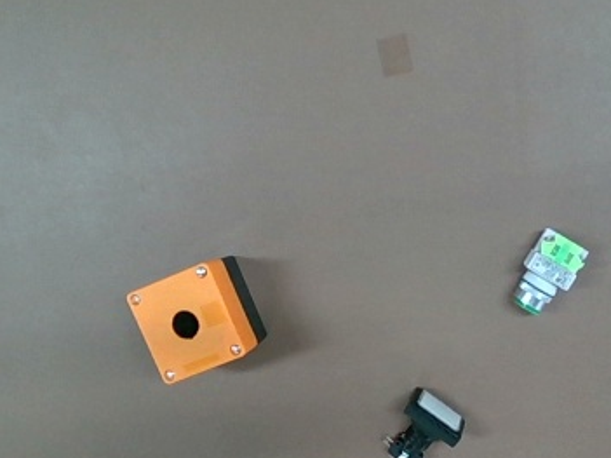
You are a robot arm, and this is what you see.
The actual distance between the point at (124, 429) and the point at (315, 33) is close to 37.6 centimetres.
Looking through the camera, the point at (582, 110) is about 51.0 centimetres away.
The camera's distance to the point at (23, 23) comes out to 60.3 centimetres.
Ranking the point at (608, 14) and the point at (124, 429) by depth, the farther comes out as the point at (124, 429).
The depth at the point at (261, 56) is 56.1 centimetres.
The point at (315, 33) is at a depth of 55.1 centimetres.
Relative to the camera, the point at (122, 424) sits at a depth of 60.9 centimetres.
